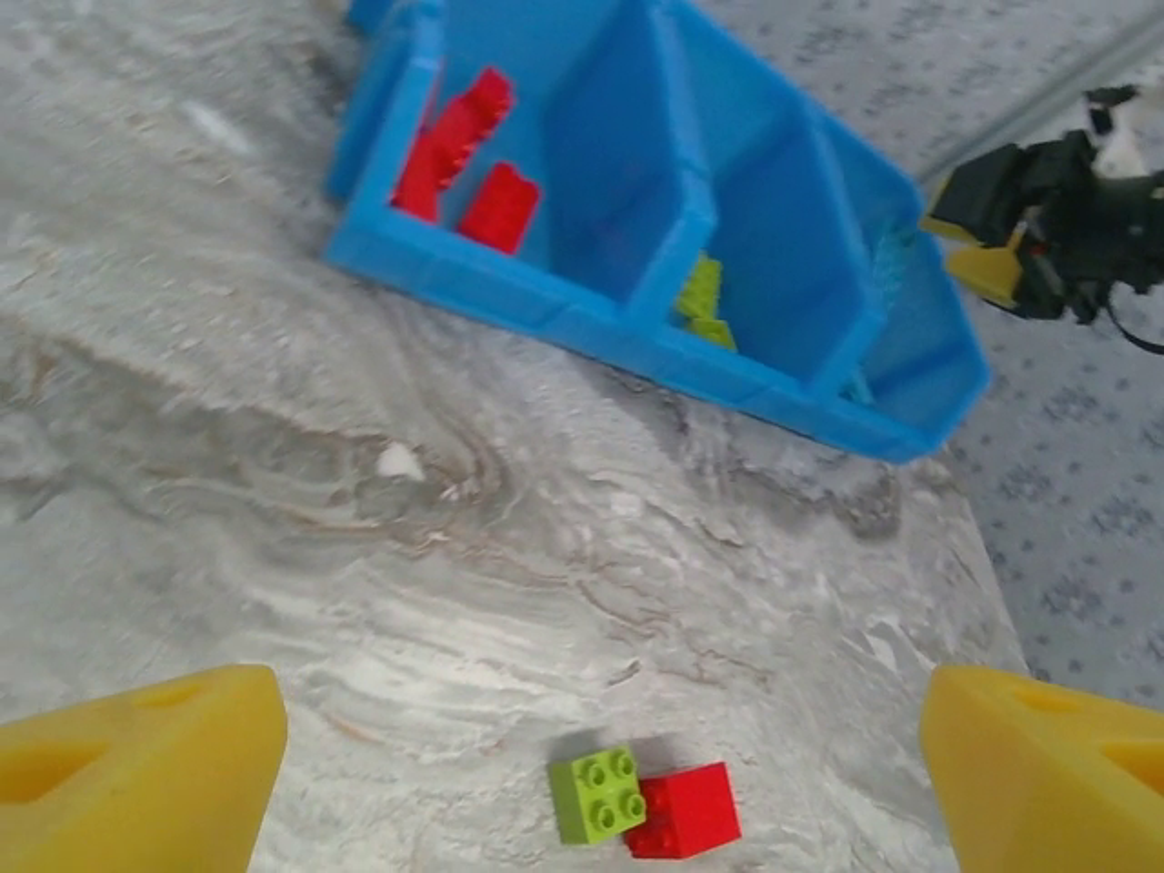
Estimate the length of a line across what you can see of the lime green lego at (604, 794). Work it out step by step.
Real span ≈ 3.6 cm
Opposite edges: (555, 807), (638, 787)
Span in the image = sqrt((638 - 555)^2 + (807 - 787)^2) = 85 px
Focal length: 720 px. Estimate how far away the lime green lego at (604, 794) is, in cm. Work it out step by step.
Distance = focal length * real span / span in the image = 720 * 3.6 / 85 = 30.5 cm
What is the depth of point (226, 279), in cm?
30.2
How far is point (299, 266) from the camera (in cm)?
32.8
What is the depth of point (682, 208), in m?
0.347
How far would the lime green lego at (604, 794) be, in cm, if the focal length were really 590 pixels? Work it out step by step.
Distance = focal length * real span / span in the image = 590 * 3.6 / 85 = 25.0 cm
